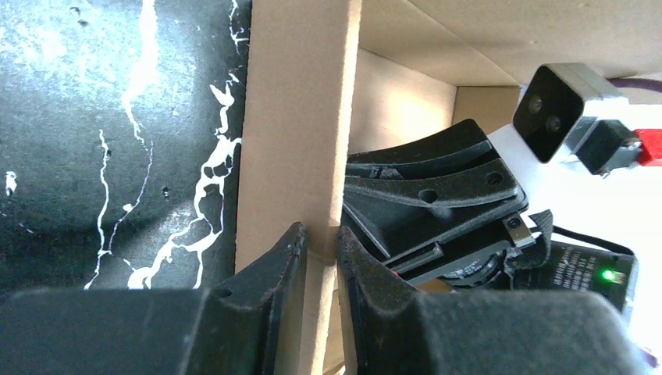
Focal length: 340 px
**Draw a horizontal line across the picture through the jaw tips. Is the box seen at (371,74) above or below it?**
above

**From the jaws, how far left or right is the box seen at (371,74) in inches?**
right by 1.4

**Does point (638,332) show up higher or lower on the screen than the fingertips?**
lower

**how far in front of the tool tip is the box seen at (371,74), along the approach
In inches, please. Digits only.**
5.1

